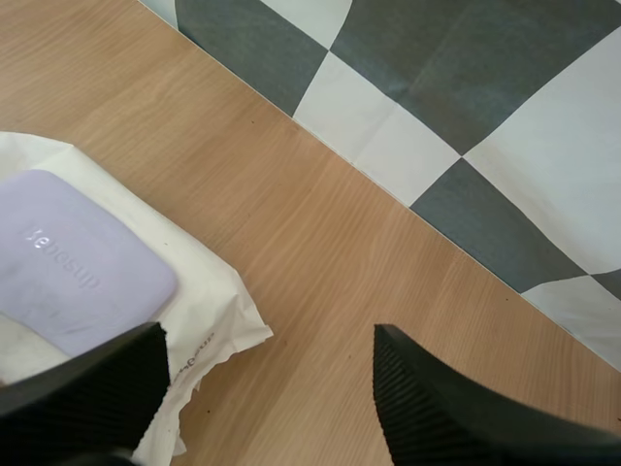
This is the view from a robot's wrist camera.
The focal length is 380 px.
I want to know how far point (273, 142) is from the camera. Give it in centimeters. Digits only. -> 37.6
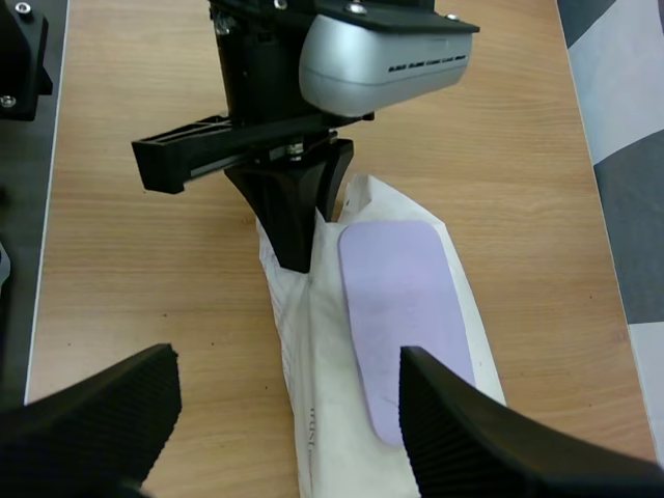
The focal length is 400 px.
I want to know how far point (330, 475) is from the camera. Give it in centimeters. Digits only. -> 19.1
